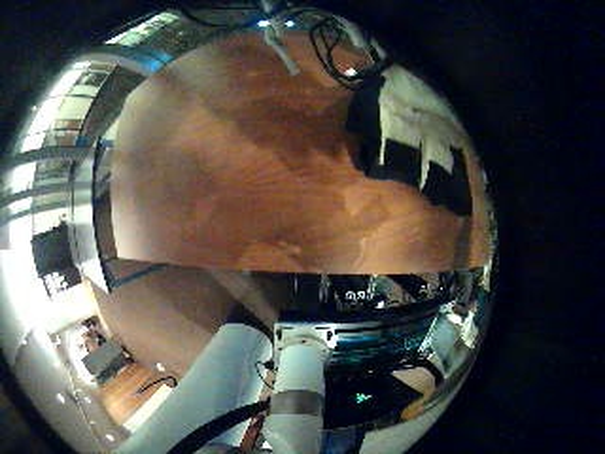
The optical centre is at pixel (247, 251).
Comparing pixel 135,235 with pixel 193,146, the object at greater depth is pixel 135,235.
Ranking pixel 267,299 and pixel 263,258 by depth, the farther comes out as pixel 267,299.
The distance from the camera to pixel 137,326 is 2.11 m.
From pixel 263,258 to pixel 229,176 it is 0.13 m.
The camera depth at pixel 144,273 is 0.75 m.
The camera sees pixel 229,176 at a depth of 0.19 m.
